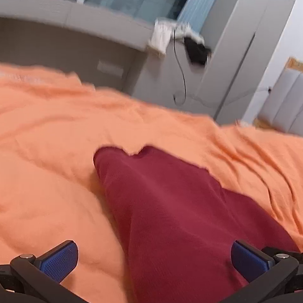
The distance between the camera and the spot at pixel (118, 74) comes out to 2.2m.
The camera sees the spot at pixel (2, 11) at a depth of 1.3m.
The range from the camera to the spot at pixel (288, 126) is 1.3m.
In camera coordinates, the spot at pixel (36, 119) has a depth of 0.3m.
